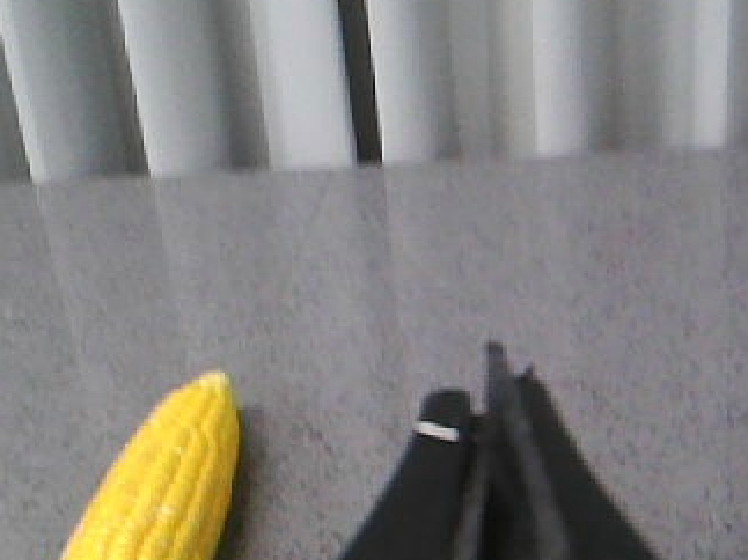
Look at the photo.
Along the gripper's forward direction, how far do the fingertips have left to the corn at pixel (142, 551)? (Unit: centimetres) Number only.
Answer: 21.7
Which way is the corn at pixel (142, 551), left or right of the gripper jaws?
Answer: left
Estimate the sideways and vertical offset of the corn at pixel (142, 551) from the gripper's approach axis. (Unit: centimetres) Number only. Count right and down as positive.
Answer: (-11.5, 18.8)
